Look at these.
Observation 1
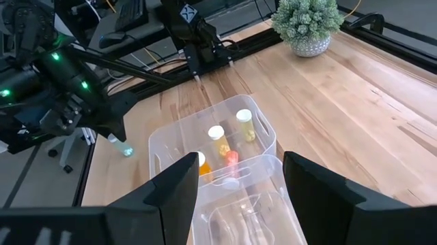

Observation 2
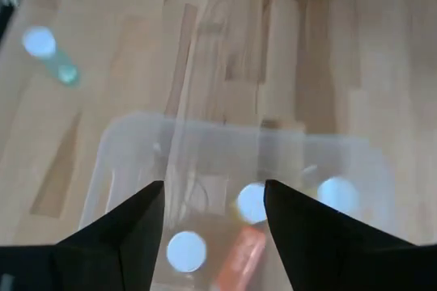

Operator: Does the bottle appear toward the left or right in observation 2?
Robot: Left.
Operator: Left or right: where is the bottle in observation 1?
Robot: Left.
